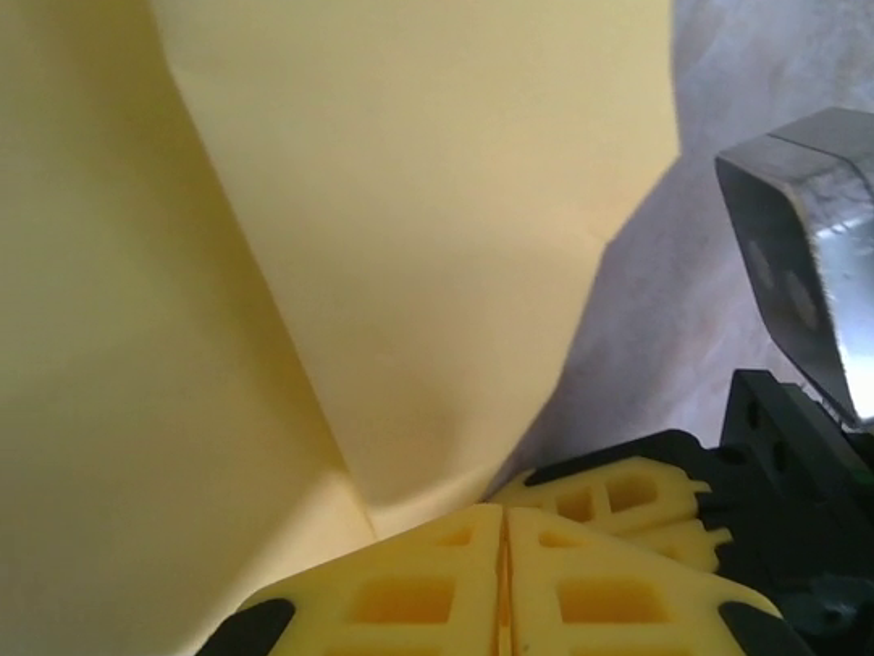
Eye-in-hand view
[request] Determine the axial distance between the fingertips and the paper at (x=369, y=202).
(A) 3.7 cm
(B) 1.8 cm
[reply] (B)
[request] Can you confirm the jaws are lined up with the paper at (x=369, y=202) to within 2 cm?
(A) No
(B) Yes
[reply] (A)
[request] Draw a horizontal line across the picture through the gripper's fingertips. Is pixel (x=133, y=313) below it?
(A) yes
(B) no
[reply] (B)
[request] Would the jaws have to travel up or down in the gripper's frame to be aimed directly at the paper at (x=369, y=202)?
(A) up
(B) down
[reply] (A)
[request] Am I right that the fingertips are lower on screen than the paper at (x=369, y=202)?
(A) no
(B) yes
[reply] (B)
